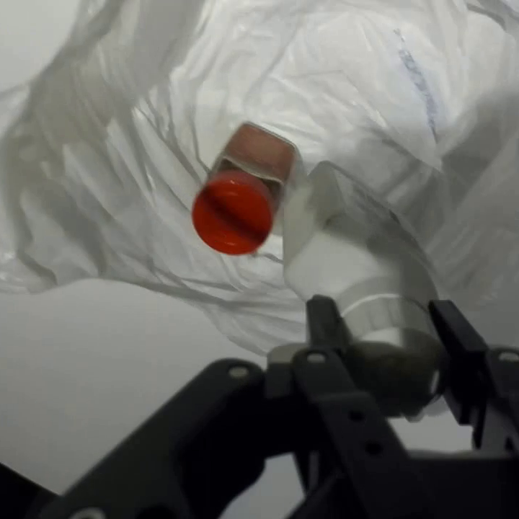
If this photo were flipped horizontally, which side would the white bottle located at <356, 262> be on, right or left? left
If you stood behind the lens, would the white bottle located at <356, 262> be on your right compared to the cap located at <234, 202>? yes
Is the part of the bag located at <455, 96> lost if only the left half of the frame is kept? yes
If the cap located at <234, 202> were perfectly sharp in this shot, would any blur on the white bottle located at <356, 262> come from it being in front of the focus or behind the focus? in front of the focus
